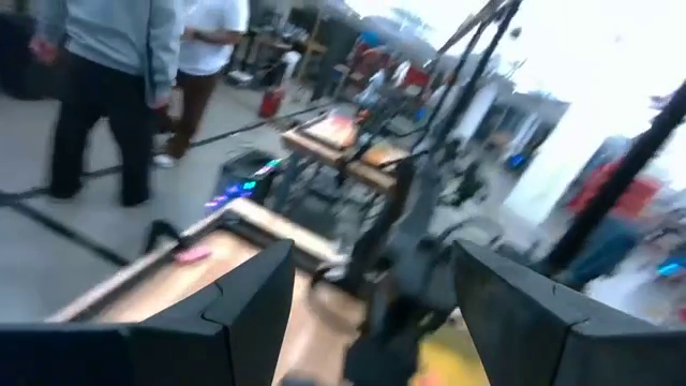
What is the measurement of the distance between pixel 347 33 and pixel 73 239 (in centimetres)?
454.6

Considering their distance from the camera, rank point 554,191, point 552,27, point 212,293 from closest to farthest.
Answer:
point 212,293 < point 552,27 < point 554,191

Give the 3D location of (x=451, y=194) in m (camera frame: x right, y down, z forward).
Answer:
(0.606, -0.008, 1.977)

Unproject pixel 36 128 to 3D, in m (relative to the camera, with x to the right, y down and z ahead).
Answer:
(-2.195, -0.483, 2.447)

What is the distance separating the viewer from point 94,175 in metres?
2.260

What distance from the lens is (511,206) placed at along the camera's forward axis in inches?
202.47

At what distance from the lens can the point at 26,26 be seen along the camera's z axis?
246.8cm

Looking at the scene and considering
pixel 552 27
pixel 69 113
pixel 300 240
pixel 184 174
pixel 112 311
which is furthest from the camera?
pixel 552 27

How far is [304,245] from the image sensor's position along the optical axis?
3.128ft

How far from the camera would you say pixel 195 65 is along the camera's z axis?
2368 mm

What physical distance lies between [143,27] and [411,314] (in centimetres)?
183.5

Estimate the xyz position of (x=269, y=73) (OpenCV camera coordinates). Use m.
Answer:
(-1.240, -2.008, 5.681)

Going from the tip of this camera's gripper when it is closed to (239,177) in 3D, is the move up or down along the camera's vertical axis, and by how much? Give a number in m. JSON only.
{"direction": "up", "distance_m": 0.124}

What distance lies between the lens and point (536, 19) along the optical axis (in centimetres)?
442.3

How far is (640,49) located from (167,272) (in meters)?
5.476

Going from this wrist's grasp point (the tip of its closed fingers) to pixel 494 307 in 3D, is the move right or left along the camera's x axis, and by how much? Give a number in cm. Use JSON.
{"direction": "right", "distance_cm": 2.5}

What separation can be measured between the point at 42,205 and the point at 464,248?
2425mm

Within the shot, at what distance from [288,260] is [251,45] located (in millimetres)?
6199

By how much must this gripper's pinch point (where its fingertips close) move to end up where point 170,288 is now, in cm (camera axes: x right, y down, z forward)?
(-33.9, 15.6, 54.1)

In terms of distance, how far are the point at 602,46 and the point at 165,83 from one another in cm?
496.2

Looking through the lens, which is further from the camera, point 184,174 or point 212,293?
point 184,174

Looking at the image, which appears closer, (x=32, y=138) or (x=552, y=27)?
(x=32, y=138)

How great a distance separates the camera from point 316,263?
90.3 cm

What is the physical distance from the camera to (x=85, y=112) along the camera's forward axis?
1.724 metres

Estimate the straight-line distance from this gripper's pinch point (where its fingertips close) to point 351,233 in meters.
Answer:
2.583

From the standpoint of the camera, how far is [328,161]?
6.053 ft

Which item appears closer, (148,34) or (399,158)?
(148,34)
